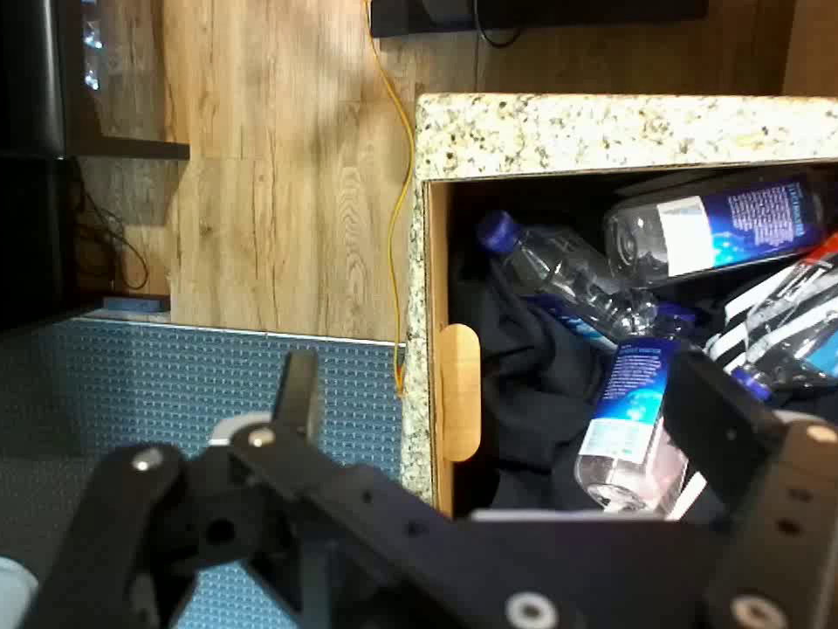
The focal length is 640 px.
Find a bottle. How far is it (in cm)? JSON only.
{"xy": [553, 267], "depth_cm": 50.1}
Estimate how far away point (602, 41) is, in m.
1.365
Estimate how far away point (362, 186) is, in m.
1.505
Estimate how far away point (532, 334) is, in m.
0.512
